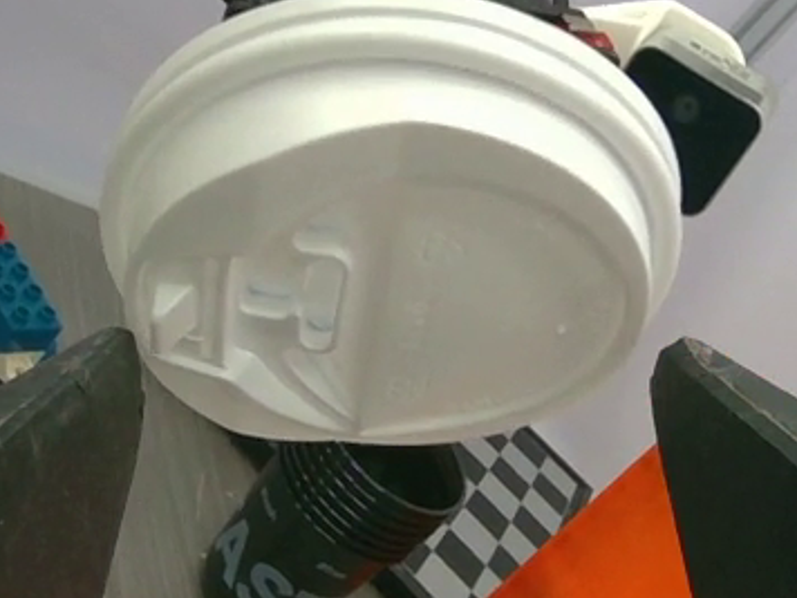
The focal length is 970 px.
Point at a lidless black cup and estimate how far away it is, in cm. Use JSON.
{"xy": [350, 500], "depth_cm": 43.9}
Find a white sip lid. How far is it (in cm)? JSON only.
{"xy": [395, 191], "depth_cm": 11.6}
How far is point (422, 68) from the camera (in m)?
0.116
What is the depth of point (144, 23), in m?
0.705
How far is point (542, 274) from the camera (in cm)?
12.4
